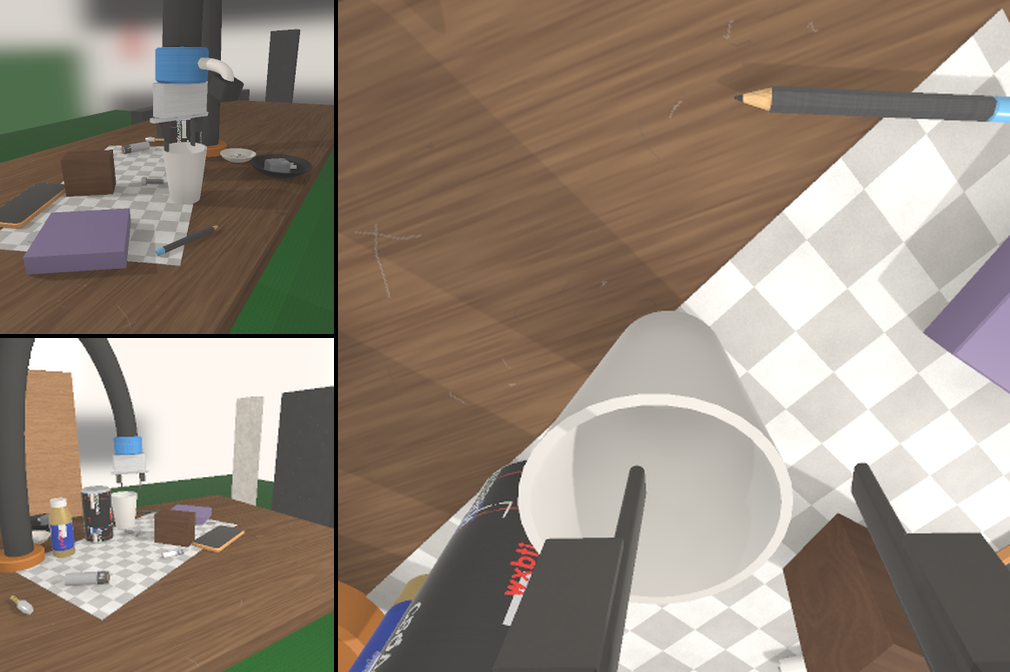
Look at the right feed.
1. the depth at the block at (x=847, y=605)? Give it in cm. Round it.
19 cm
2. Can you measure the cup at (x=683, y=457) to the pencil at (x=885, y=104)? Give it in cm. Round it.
15 cm
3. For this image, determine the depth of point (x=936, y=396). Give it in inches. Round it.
8 in
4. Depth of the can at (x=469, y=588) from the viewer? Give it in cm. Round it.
15 cm
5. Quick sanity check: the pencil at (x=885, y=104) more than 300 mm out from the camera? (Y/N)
N
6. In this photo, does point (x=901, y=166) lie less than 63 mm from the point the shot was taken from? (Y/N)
N
